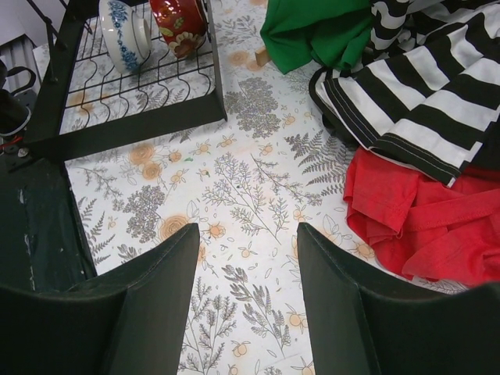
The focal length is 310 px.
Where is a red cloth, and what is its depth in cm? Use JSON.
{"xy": [431, 230], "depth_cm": 27.7}
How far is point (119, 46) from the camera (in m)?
0.48
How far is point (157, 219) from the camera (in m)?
0.40
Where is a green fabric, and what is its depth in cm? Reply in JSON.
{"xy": [326, 31], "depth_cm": 44.0}
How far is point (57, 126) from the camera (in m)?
0.50
